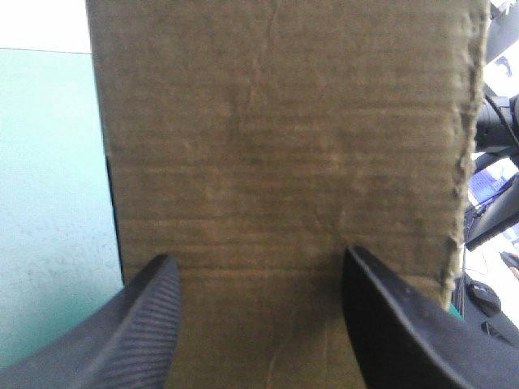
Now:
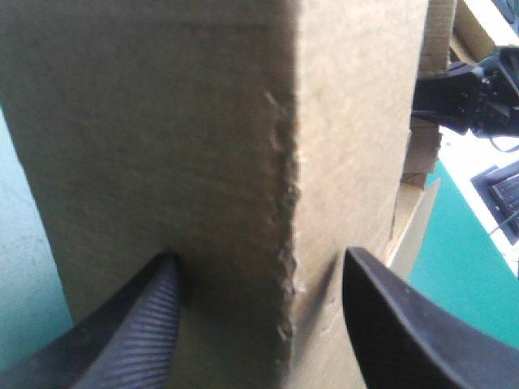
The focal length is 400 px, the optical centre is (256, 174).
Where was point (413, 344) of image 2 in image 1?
on the gripper
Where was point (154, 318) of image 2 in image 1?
on the gripper
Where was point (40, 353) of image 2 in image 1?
on the gripper
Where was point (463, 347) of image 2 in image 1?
on the gripper
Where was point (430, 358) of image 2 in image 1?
on the gripper
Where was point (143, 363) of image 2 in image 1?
on the gripper
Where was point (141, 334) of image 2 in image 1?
on the gripper
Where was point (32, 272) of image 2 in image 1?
out of view
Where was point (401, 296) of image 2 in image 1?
on the gripper
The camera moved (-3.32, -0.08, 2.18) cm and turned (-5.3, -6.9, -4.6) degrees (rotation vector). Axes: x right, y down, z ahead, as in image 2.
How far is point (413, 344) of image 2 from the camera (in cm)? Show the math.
In image 1: it moves with the camera, so can't triangulate
Depth by eye ≈ 7.2 cm
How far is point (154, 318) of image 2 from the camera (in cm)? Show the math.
In image 1: it moves with the camera, so can't triangulate
Depth by eye ≈ 9.4 cm
